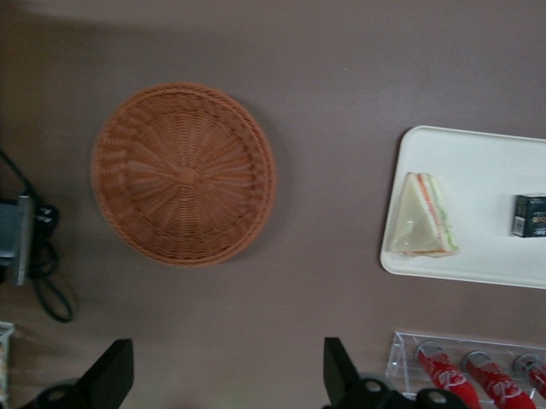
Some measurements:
Input: the depth at the surface at x=72, y=158?
Output: about 0.575 m
Input: Measure how far the surface at x=509, y=34 and the surface at x=367, y=37 are from each other.
Output: about 0.228 m
Input: How far back from the lens is the surface at x=509, y=34?
Output: about 0.530 m
Input: From where the camera sits, does the surface at x=310, y=289 lie nearer than the surface at x=367, y=37?
Output: no
Input: Range to the surface at x=323, y=256?
Output: about 0.607 m
Input: i need the depth for the surface at x=148, y=186
Output: about 0.568 m
